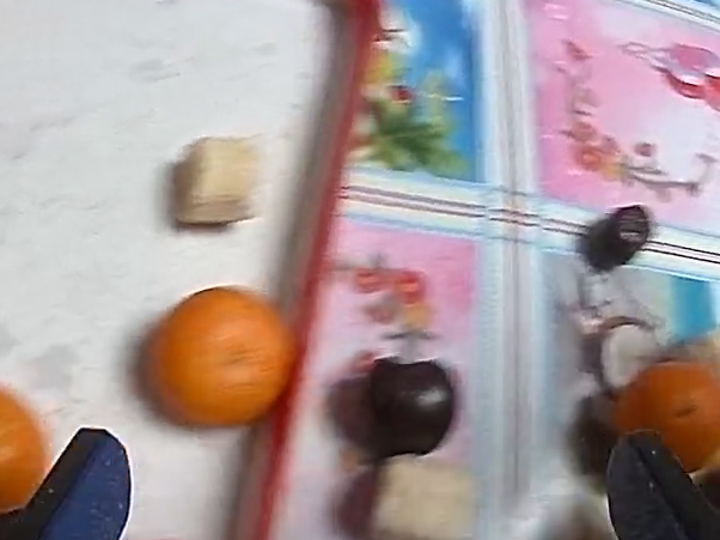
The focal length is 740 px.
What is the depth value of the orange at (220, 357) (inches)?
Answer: 6.8 in
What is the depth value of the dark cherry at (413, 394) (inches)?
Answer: 7.4 in
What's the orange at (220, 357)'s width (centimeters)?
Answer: 3.6 cm
